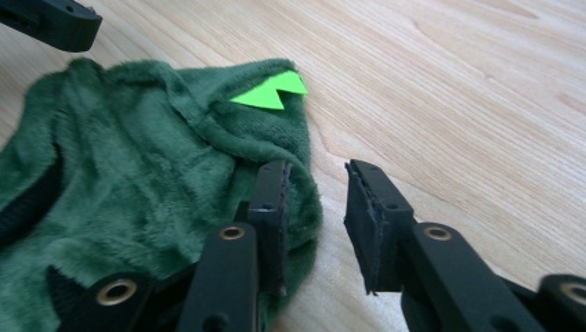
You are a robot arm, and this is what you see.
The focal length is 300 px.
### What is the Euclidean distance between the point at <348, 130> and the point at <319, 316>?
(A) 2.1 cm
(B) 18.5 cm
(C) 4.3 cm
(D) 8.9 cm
D

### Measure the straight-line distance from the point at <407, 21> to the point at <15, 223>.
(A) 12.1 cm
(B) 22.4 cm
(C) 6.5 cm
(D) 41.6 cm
B

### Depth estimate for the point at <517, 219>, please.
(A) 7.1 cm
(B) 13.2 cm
B

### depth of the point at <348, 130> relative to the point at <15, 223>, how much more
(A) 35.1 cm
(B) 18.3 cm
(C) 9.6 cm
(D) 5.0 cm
D

